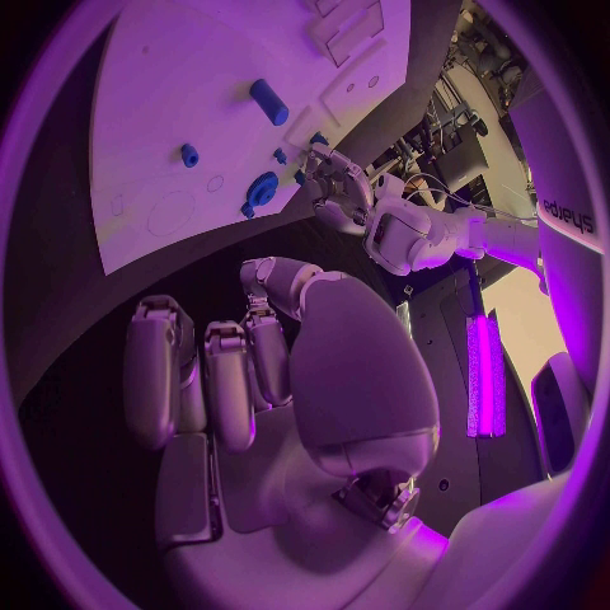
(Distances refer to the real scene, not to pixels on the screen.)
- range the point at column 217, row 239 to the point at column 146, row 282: 16 cm
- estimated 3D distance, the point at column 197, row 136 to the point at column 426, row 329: 251 cm
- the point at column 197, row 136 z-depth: 10 cm
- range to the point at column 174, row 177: 13 cm
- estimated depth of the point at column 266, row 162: 22 cm
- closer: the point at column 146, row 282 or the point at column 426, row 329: the point at column 146, row 282
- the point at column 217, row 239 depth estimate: 33 cm
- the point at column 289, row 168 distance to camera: 27 cm
